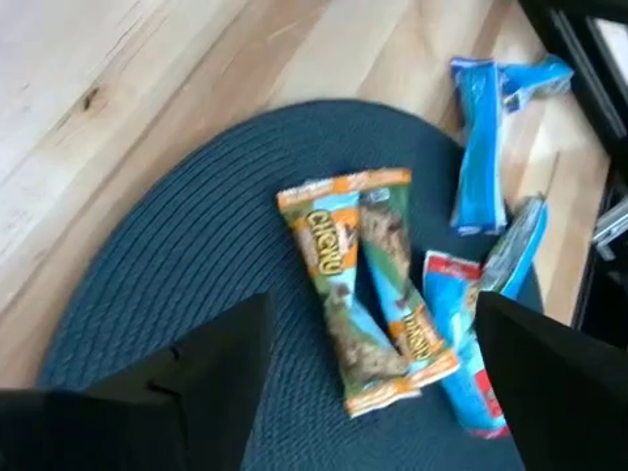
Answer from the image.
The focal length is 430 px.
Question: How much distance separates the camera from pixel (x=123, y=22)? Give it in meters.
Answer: roughly 0.19 m

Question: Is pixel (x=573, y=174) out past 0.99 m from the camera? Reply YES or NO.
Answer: NO

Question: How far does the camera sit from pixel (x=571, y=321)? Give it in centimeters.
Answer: roughly 40 cm

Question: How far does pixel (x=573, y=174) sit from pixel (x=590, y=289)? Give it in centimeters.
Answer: roughly 12 cm

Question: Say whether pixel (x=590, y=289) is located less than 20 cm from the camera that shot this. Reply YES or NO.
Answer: NO

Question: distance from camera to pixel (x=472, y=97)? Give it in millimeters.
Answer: roughly 305 mm

